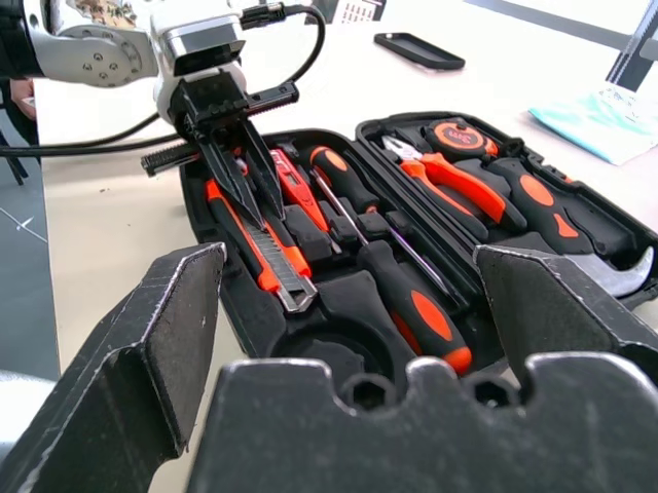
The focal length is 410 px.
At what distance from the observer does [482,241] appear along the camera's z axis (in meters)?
0.260

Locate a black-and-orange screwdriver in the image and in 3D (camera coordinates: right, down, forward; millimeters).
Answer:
(407, 293), at (43, 28, 217)

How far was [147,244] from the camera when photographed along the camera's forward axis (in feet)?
0.866

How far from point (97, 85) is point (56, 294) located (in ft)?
0.499

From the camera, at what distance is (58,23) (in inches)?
10.14

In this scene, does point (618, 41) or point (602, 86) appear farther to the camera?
point (618, 41)

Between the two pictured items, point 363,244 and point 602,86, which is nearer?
point 363,244

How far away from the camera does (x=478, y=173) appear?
1.052ft

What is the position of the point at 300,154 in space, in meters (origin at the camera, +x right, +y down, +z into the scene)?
(-0.021, -0.071, 0.338)

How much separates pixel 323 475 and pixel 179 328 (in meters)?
0.040

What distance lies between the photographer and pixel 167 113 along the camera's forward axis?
26.5 centimetres

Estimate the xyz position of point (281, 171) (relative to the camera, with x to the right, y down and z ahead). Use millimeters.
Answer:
(-33, -52, 301)

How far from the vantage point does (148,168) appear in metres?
0.264

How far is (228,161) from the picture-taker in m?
0.254

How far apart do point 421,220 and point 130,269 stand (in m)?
0.185

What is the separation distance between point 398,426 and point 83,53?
0.315 meters

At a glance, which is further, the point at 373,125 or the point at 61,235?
the point at 373,125

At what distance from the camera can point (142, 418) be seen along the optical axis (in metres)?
0.061
